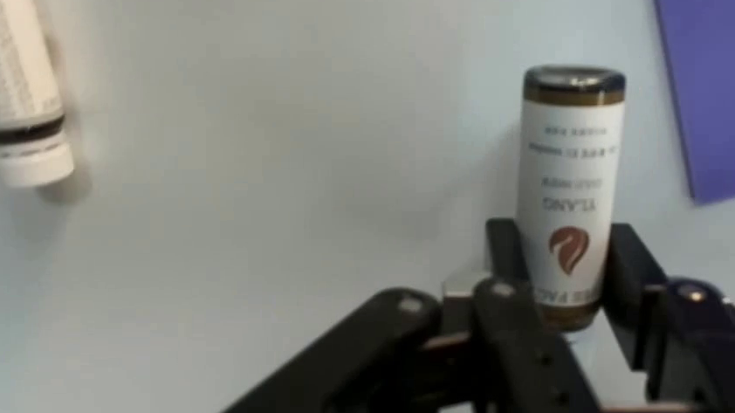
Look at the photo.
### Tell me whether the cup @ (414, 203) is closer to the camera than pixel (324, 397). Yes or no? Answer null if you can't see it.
null

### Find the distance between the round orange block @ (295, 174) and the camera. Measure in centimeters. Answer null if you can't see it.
null

